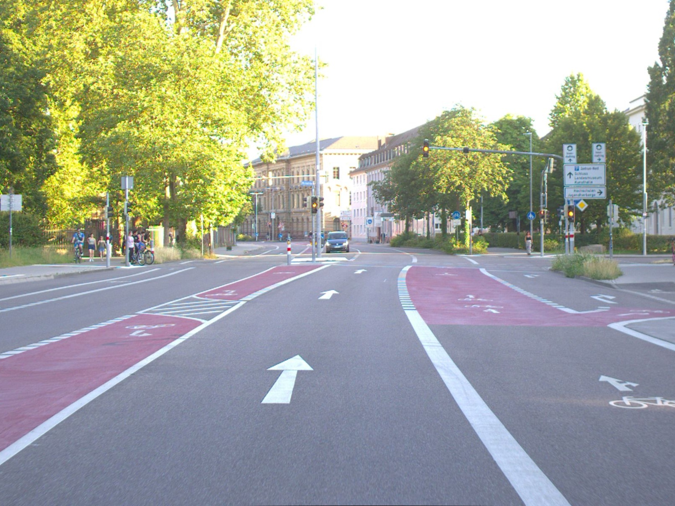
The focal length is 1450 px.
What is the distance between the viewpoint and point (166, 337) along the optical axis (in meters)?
19.6

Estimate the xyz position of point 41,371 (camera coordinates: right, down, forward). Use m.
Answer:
(-3.10, 1.23, 15.19)

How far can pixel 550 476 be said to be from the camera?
8.81m

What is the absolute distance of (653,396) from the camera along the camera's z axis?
43.0ft

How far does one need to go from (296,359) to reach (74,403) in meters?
4.56

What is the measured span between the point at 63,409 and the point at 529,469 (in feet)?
14.4

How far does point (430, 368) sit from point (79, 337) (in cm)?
673

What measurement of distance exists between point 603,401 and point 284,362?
4.55m

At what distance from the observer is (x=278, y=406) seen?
12.3m

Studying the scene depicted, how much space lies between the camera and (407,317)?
2487cm

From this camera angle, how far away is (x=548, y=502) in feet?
26.3

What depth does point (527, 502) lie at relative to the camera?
796 cm

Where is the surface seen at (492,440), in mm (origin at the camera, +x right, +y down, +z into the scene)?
(1102, 1328, 10266)

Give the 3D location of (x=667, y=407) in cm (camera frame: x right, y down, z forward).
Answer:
(283, 131, 1236)

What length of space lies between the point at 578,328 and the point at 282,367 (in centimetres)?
833

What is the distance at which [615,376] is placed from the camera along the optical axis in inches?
590

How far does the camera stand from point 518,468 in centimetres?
912
